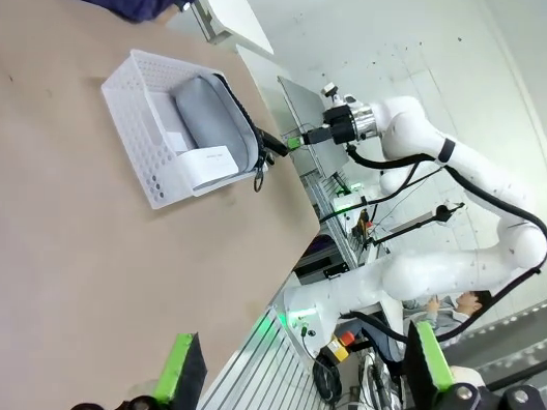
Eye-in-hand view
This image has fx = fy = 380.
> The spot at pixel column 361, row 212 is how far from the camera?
Looks like 2274 millimeters.
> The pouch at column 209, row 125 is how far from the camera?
Looks like 630 millimeters.
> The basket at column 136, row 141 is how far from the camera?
Looks like 465 millimeters.
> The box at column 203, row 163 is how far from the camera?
Looks like 504 millimeters.
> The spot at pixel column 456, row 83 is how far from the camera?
Looks like 2893 millimeters.
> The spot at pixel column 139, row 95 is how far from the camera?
Looks like 444 millimeters.
